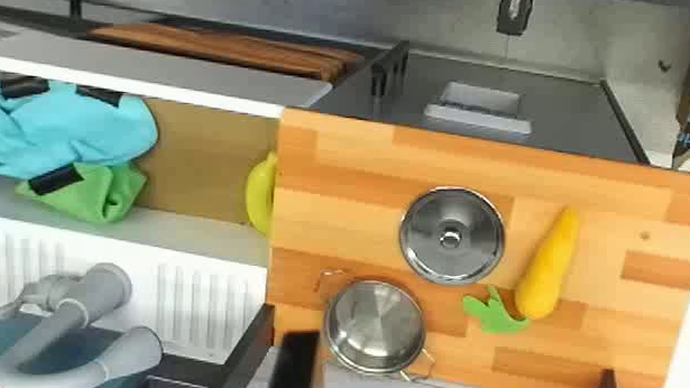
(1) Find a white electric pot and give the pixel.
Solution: no white electric pot in this image
(2) Where in the image do you see a metal pot, and how far from the camera (in meters)?
Solution: 375,325, 0.79 m
